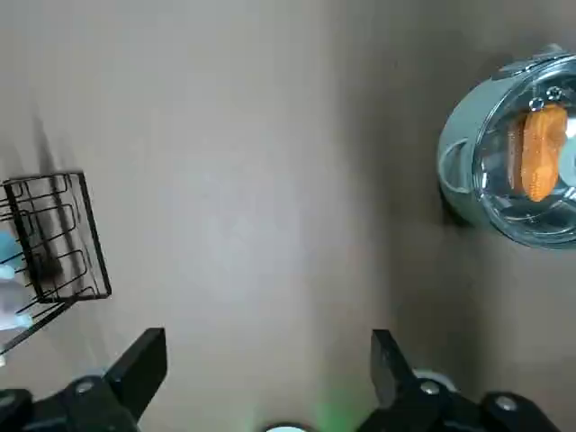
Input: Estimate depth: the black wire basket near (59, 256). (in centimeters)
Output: about 62.0 cm
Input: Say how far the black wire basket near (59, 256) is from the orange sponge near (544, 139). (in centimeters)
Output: about 79.7 cm
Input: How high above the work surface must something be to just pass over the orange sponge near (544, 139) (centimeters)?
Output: about 7.8 cm
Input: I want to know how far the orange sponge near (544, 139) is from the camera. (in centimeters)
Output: about 48.0 cm
